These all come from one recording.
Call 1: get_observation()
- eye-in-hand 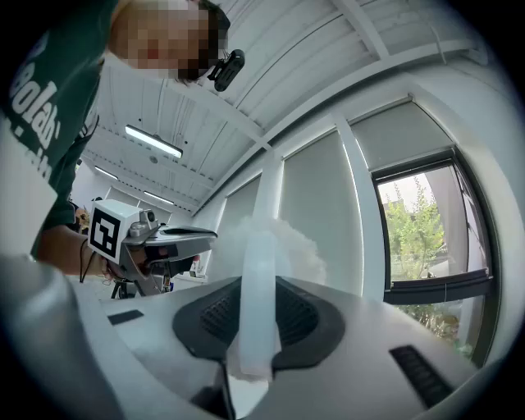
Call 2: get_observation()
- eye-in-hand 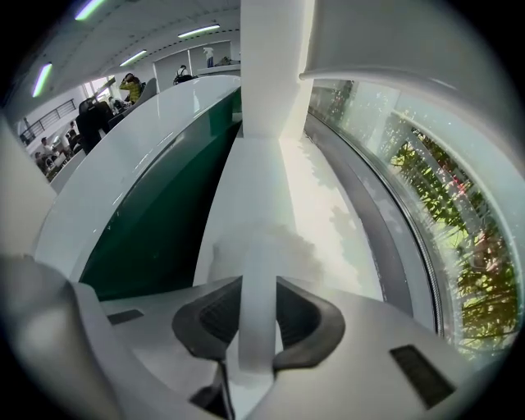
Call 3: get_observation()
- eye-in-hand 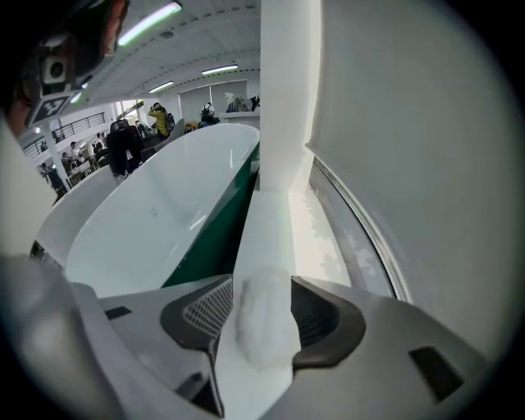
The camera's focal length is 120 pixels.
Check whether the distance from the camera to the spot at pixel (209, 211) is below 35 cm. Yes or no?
yes
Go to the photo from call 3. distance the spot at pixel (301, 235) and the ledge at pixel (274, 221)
roughly 9 cm
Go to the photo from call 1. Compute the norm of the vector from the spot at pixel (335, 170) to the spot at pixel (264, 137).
Straight line: 101 cm.
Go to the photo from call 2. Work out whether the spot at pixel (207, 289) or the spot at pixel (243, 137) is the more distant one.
The spot at pixel (243, 137), it's more distant.
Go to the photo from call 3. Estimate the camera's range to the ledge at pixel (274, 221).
36 cm from the camera.
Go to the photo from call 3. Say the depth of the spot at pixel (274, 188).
47 cm or so.
